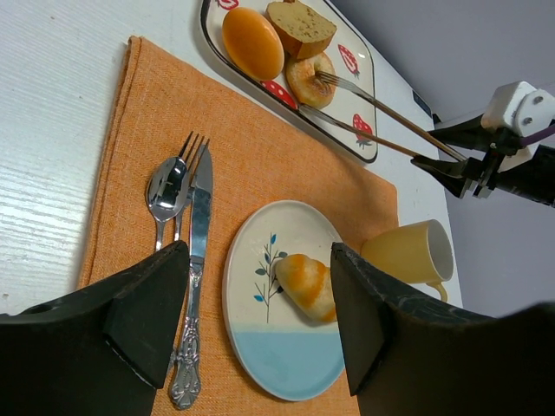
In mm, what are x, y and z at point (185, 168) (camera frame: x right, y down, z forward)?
(-72, -36, 284)

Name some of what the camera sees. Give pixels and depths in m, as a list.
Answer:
- orange placemat (260, 165): 0.379 m
- white-and-blue plate (286, 373): 0.335 m
- yellow cup (407, 256): 0.431 m
- spoon (166, 186): 0.276 m
- sugared donut (310, 78): 0.451 m
- round orange bun (252, 42): 0.372 m

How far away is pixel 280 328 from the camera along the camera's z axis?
34.2 centimetres

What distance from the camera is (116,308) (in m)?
0.080

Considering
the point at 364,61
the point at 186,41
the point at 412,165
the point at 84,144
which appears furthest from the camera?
the point at 412,165

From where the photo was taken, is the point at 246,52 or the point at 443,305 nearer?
the point at 443,305

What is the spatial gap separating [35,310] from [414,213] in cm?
68.2

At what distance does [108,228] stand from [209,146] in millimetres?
131

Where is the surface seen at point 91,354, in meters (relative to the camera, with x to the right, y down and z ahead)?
(-0.037, 0.030, 0.069)

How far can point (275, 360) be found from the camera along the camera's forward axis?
329 millimetres

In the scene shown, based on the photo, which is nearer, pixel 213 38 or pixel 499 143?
pixel 499 143

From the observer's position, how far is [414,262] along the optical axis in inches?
16.74

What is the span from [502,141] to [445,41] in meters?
0.541

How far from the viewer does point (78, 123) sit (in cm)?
26.2

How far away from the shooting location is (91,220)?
0.804 feet

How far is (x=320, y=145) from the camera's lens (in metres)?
0.463

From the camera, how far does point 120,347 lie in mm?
82

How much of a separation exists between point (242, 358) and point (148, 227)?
0.457 feet
